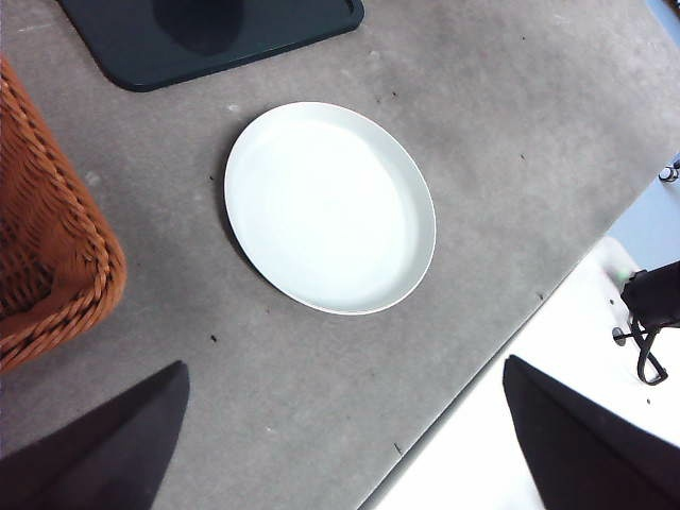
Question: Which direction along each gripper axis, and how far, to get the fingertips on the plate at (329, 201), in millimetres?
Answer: It's 17 millimetres left, 29 millimetres down and 294 millimetres forward in the gripper's frame.

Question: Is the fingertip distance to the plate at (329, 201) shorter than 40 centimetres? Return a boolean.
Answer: True

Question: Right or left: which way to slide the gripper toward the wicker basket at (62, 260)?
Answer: It's left for the wicker basket at (62, 260).

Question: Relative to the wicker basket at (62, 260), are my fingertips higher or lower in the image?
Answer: In the image, the fingertips appear lower than the wicker basket at (62, 260).

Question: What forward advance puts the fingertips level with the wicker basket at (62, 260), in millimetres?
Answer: Estimated 157 millimetres.

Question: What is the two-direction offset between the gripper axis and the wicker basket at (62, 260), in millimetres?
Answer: Move 166 millimetres left and 30 millimetres down.

